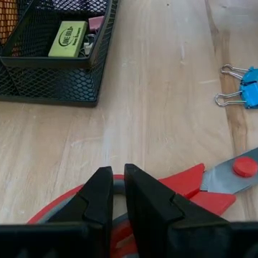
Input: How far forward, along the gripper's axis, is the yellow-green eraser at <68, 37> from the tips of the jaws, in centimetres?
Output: 10.7 cm
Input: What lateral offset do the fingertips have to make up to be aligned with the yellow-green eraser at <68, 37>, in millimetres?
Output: left 32 mm
